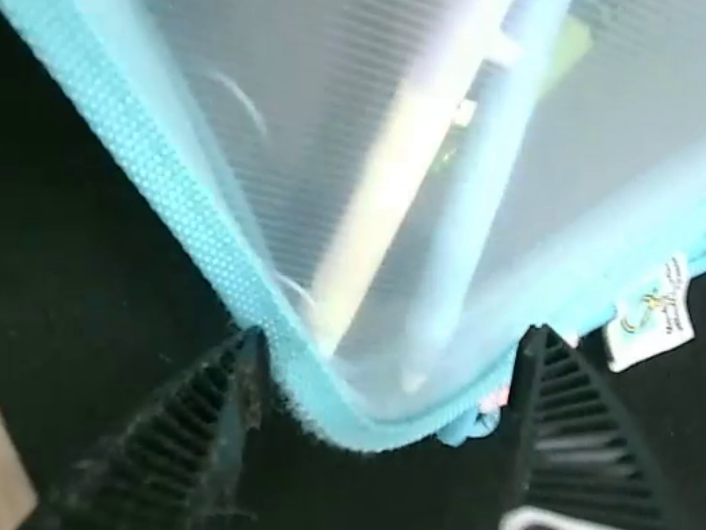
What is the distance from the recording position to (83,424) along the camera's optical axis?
142 millimetres

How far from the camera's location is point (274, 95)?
0.439 feet

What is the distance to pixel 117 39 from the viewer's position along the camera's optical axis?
112 millimetres

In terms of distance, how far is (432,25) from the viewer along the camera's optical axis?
0.461ft

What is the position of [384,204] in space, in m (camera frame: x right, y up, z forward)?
(0.008, 0.015, 0.151)

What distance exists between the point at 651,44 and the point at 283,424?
0.454ft

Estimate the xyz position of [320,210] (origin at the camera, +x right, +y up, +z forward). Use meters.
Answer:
(-0.008, 0.013, 0.146)

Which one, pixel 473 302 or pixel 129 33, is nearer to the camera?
pixel 129 33

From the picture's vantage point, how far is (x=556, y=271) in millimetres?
174

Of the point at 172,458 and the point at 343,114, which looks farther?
the point at 343,114

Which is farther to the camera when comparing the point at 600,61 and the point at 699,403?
the point at 699,403

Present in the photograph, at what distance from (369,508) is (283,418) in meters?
0.043

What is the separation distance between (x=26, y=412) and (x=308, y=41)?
0.343 feet

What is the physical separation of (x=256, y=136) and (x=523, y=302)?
0.086 meters

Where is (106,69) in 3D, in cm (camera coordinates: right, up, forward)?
(-4.5, 3.6, 11.1)

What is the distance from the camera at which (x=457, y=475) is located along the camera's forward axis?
0.193 meters

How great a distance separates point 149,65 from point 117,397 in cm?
7.6

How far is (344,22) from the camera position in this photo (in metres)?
0.134

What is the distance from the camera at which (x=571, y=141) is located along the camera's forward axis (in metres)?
0.165

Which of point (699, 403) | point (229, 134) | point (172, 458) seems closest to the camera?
point (172, 458)

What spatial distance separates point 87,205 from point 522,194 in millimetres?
108

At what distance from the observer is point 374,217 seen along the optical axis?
0.151 meters

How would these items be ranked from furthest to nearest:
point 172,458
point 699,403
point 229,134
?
point 699,403, point 229,134, point 172,458
